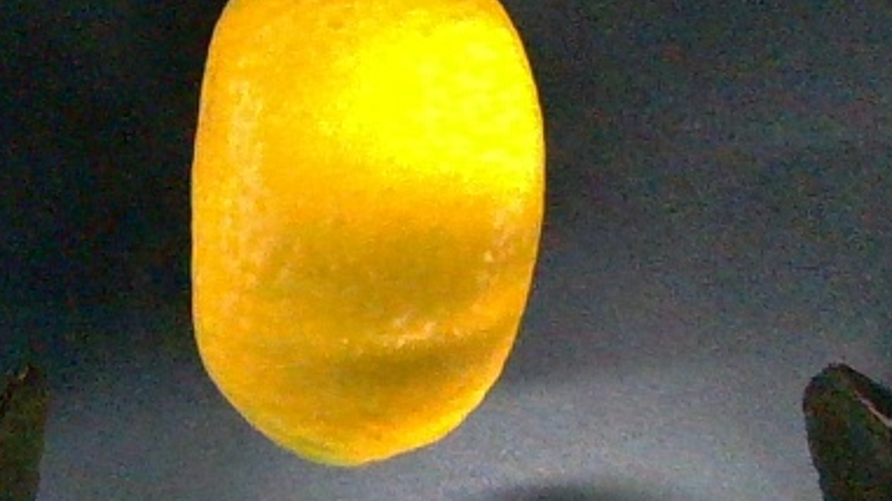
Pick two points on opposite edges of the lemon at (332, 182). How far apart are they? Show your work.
Real size ≈ 4.6 cm
Opposite edges: (193, 182), (541, 182)
Apparent size = 541 - 193 = 348 px
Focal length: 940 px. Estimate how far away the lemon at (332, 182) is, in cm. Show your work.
Depth = focal length * real size / apparent size = 940 * 4.6 / 348 = 12.4 cm
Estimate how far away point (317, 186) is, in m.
0.115
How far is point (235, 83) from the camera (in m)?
0.123
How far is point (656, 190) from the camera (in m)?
0.172
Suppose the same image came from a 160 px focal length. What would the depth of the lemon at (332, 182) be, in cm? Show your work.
Depth = focal length * real size / apparent size = 160 * 4.6 / 348 = 2.1 cm
